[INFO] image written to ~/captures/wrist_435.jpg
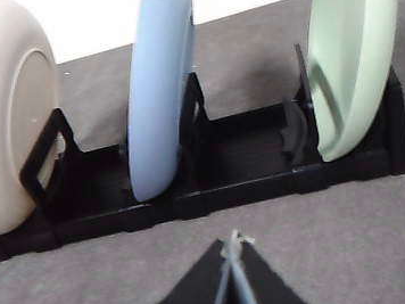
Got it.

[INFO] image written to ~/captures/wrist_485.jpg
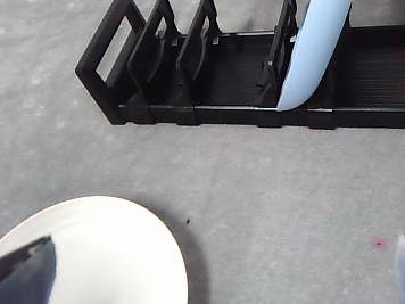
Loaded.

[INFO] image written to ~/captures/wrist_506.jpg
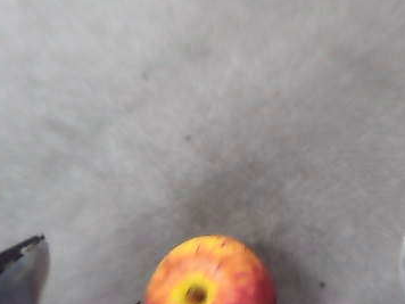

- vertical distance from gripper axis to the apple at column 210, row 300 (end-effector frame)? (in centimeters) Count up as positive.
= -9.6
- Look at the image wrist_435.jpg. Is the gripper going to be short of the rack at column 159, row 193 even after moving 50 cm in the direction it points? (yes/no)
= No
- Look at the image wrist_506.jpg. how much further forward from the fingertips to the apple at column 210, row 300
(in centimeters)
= 10.4
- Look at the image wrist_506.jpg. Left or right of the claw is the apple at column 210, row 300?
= left
